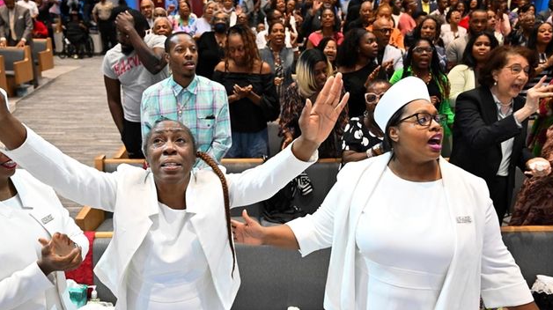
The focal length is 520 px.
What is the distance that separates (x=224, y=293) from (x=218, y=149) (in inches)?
52.4

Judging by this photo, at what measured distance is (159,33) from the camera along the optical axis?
4717mm

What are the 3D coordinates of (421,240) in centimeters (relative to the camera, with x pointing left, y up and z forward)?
(-47, -28, 169)

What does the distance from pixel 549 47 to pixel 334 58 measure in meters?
2.63

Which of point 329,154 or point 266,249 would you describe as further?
point 329,154

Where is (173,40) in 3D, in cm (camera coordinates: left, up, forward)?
(61, 67, 306)

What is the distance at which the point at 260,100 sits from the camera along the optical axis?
3769 mm

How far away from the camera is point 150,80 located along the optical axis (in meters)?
3.86

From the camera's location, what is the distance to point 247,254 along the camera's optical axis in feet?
9.49

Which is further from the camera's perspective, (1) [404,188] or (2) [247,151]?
(2) [247,151]

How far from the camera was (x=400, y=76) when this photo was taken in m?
4.01

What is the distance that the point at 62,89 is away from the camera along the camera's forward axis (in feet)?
27.7

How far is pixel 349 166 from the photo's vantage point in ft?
6.36

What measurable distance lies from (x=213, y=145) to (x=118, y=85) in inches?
52.4

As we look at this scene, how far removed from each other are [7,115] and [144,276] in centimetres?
66

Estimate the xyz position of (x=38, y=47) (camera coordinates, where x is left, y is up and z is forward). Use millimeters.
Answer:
(4278, 1921, 9242)

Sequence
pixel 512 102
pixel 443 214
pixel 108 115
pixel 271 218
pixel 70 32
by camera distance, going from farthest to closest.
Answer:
pixel 70 32, pixel 108 115, pixel 271 218, pixel 512 102, pixel 443 214

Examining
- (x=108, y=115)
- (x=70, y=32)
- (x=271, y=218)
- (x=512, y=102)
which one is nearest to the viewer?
(x=512, y=102)

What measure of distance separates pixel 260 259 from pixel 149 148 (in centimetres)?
130

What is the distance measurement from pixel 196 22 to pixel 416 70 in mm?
4228

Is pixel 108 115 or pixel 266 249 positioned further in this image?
pixel 108 115

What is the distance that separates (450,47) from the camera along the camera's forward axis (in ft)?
18.6

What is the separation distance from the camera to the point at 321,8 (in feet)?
23.5
